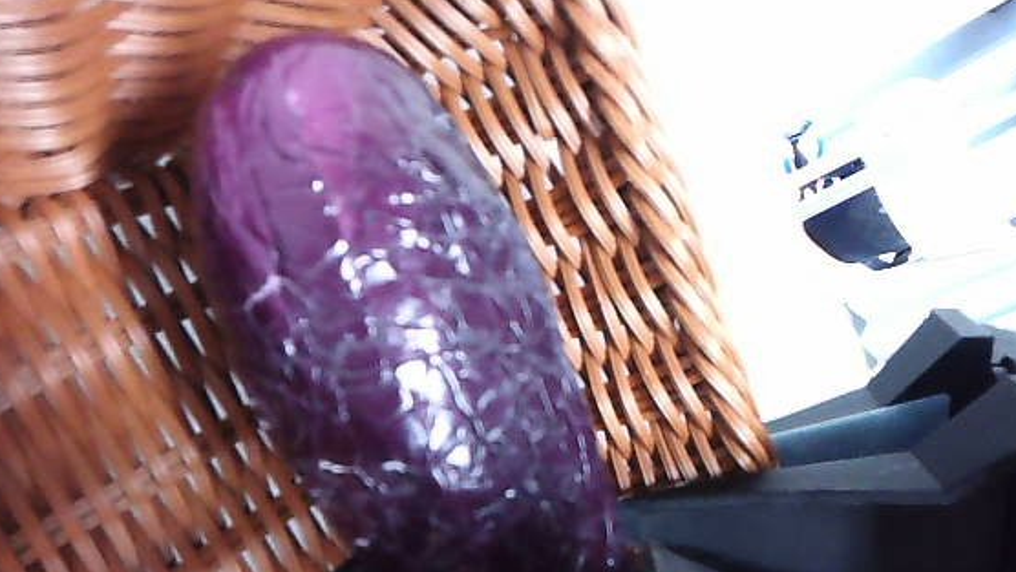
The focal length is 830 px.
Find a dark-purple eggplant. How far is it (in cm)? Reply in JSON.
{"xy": [408, 362], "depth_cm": 9.9}
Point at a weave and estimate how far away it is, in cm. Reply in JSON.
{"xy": [79, 492], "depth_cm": 15.1}
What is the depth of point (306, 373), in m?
0.100
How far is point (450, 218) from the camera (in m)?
0.101
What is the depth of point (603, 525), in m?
0.117
